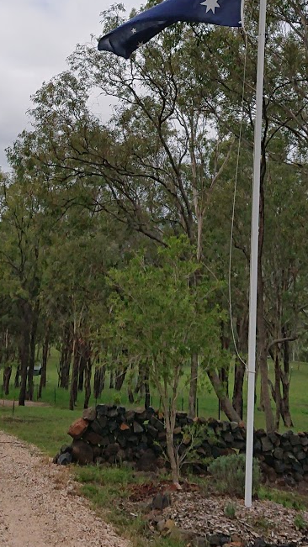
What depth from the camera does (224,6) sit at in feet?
35.2

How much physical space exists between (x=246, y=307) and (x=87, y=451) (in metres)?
20.2

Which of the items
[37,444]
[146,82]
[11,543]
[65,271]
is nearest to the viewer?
[11,543]

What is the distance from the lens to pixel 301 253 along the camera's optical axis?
109 ft

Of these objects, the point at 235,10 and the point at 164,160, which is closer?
the point at 235,10

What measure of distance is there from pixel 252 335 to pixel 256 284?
76 centimetres

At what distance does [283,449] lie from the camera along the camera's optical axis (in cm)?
1634

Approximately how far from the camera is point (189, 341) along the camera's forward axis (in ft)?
41.9

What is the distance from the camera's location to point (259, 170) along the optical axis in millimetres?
11177

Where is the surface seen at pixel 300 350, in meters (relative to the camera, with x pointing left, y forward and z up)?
(-12.28, 62.93, -6.13)

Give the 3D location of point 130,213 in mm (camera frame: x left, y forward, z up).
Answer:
(782, 24562, 2092)

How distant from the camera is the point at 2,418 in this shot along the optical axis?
88.0 ft

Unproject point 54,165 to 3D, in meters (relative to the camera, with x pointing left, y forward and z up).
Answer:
(3.22, 23.10, 3.51)

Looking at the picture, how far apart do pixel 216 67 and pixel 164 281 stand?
10.9 meters

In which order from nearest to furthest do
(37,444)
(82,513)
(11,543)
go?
1. (11,543)
2. (82,513)
3. (37,444)

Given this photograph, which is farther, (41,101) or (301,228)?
(301,228)

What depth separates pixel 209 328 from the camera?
12.6 meters

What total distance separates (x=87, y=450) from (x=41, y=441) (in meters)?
4.54

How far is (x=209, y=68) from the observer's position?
2130cm

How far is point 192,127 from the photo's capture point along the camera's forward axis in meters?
23.1

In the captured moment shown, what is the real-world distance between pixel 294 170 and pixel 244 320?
777 centimetres

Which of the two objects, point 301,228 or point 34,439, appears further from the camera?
point 301,228

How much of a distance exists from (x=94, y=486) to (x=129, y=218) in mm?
13366
